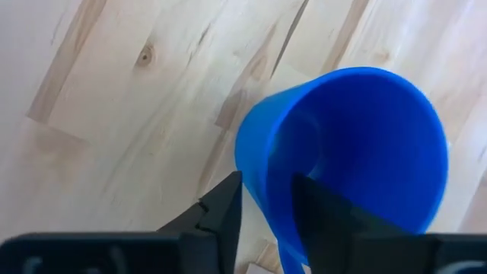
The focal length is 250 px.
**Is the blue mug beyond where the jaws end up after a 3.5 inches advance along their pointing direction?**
no

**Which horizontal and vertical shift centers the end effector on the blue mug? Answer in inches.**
Shift 2 inches to the right and 0 inches up.

